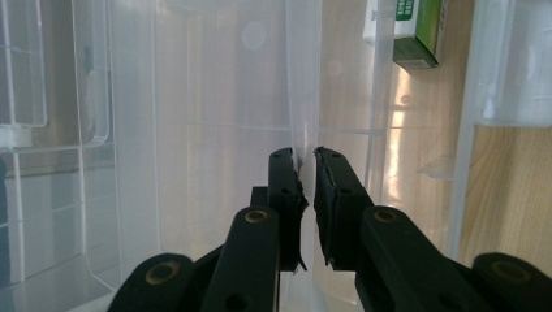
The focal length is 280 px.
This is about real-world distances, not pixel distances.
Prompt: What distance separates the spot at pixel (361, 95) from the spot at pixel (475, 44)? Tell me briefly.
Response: Estimated: 13.4 cm.

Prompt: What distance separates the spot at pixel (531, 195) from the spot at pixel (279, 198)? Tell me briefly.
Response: Estimated: 21.0 cm.

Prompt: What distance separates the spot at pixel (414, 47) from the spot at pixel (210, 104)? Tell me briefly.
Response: Estimated: 14.0 cm.

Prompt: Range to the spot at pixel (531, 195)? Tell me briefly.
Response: It's roughly 19.3 cm from the lens.

